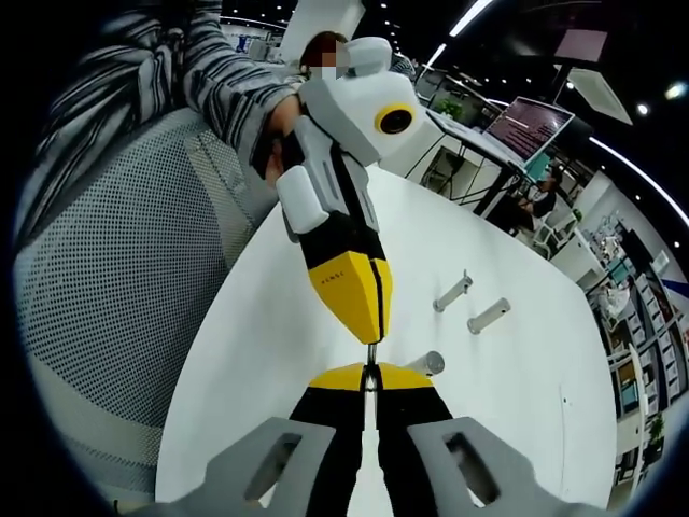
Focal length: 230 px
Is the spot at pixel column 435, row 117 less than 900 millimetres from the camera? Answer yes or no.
Yes.
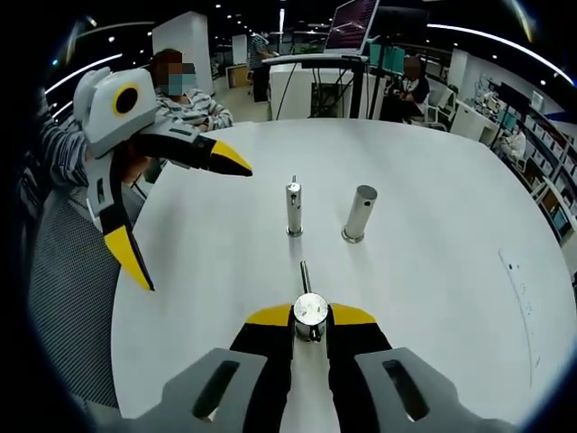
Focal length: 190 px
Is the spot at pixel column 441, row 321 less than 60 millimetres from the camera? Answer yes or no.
No.
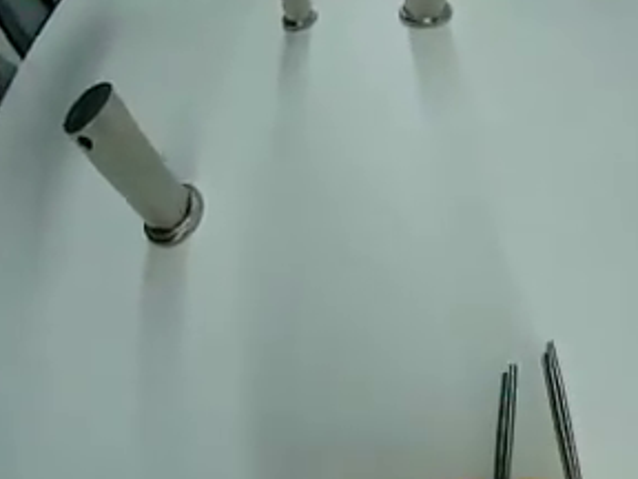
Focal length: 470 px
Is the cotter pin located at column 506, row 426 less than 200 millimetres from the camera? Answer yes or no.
Yes.
